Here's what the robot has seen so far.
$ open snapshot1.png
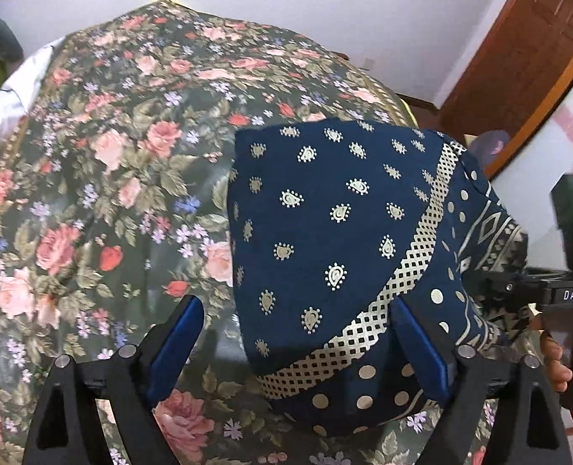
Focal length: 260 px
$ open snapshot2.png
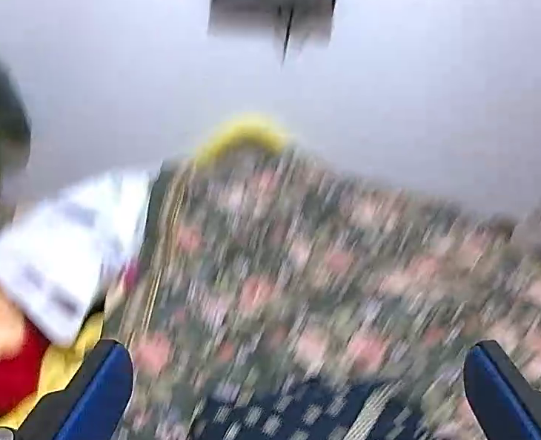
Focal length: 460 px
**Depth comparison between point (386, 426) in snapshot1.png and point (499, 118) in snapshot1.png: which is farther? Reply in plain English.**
Between point (386, 426) in snapshot1.png and point (499, 118) in snapshot1.png, the one lying at greater depth is point (499, 118) in snapshot1.png.

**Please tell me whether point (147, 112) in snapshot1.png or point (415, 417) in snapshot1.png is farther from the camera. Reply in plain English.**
Seen from the camera, of point (147, 112) in snapshot1.png and point (415, 417) in snapshot1.png the further one is point (147, 112) in snapshot1.png.

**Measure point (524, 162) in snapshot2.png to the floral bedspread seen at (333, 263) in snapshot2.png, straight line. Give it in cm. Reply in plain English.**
The straight-line distance between point (524, 162) in snapshot2.png and the floral bedspread seen at (333, 263) in snapshot2.png is 139.5 cm.

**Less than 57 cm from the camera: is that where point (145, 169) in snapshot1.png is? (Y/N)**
Y

